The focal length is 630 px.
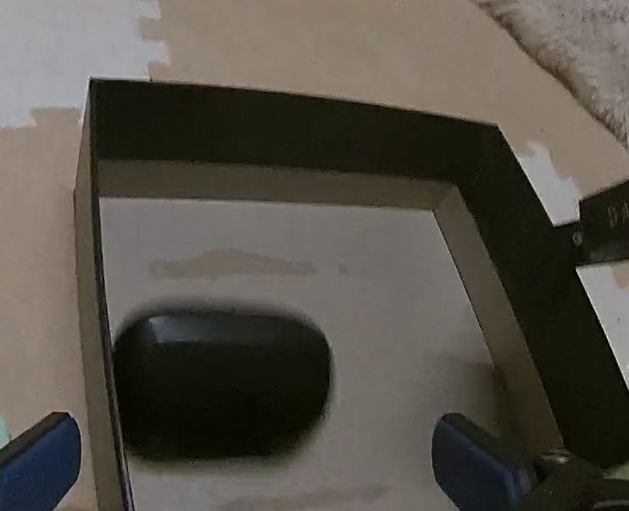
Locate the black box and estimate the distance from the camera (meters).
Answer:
(547, 242), 0.274 meters

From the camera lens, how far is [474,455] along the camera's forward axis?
12.1cm

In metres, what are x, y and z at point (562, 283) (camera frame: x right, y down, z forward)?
(0.110, 0.012, 0.264)

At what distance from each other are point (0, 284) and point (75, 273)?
0.03 m

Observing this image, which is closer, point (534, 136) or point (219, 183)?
point (219, 183)

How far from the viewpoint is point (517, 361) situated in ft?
0.94

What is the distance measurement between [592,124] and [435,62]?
165 mm

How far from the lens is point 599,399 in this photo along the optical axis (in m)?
0.24

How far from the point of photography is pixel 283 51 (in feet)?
1.30

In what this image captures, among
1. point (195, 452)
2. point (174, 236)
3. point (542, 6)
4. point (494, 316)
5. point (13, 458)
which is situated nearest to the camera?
point (13, 458)

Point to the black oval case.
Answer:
[222, 386]

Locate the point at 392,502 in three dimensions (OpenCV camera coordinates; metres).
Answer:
(0.032, 0.098, 0.238)

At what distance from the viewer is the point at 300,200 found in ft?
1.02

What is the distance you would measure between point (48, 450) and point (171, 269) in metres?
0.15

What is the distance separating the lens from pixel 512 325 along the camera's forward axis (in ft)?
0.95

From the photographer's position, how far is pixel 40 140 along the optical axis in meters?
0.28

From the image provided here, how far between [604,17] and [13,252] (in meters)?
0.49

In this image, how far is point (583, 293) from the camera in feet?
0.82

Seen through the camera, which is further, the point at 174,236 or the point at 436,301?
the point at 436,301
